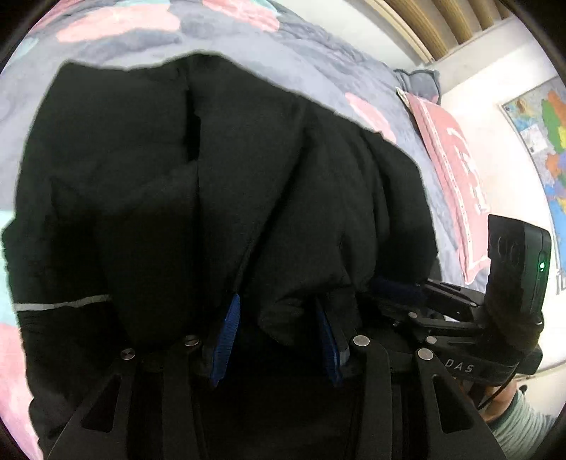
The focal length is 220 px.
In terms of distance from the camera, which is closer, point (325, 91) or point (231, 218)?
point (231, 218)

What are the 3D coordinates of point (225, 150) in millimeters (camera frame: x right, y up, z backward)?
(-32, 54, -122)

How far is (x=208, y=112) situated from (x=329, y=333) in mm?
148

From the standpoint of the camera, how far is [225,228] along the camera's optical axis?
4.57 inches

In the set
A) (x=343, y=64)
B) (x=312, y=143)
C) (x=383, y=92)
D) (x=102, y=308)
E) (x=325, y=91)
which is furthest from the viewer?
(x=383, y=92)

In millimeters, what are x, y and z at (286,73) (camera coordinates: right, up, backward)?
(13, 278, -284)

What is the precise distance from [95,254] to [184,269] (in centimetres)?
5.7

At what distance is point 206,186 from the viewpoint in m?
0.117

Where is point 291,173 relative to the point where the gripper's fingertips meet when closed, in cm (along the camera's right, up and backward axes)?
(0.8, 7.7, -0.2)

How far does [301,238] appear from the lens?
121 millimetres

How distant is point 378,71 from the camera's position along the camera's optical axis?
0.557 metres

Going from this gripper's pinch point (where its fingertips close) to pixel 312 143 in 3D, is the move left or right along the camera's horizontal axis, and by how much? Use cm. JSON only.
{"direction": "right", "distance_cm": 2.4}

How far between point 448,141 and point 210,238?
833 millimetres

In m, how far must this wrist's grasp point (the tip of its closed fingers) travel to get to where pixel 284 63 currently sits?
0.386

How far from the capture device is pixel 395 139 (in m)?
0.435

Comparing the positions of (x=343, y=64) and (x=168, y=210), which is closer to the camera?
(x=168, y=210)

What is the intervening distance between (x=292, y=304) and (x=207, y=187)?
0.267ft

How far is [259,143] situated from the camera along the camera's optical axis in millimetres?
127

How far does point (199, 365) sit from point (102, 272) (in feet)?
0.262

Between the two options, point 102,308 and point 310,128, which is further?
point 310,128

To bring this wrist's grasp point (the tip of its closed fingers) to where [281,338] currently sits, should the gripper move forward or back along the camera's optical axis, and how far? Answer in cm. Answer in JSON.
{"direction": "back", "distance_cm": 2.1}

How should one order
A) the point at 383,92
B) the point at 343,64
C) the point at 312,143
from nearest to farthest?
the point at 312,143, the point at 343,64, the point at 383,92

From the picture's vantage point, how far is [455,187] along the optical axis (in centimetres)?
51.1

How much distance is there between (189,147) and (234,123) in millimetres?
36

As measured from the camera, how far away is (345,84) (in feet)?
1.306

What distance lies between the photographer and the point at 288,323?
11.4 centimetres

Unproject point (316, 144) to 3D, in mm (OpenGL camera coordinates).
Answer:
(26, 65, -137)
